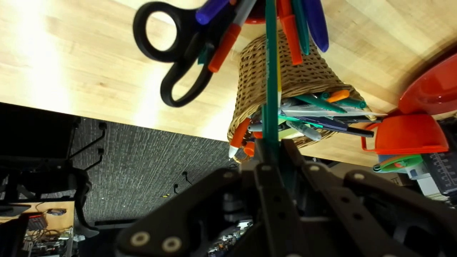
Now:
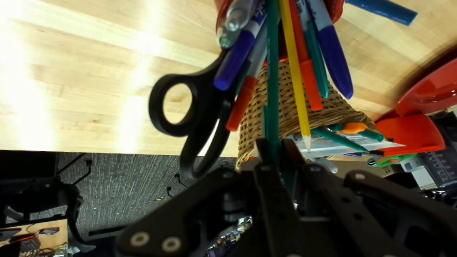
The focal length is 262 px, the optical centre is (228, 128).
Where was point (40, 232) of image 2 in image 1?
[48, 211]
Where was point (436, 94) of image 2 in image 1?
[442, 95]
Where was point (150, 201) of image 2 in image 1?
[156, 196]
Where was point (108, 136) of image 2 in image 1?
[113, 102]
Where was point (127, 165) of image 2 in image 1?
[137, 158]
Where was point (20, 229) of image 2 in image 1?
[29, 206]
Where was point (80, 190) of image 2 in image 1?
[90, 178]
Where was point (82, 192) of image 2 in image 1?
[92, 180]
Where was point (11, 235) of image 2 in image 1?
[20, 211]
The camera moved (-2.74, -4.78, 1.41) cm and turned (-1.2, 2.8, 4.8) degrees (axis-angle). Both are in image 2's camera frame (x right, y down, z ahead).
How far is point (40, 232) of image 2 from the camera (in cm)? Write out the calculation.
Match in image 1: (48, 211)
Lens distortion: small
Without the rotation = (48, 211) rotated by (1.2, -2.8, -4.8) degrees = (38, 223)
Disparity in y = 223 - 232 = -9 px, too small to triangulate
Depth by eye ≈ 174.7 cm
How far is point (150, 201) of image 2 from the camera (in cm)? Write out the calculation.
Match in image 1: (156, 196)
Lens distortion: small
Without the rotation = (156, 196) rotated by (1.2, -2.8, -4.8) degrees = (148, 197)
Disparity in y = 197 - 201 = -4 px, too small to triangulate
Depth by eye ≈ 435.6 cm
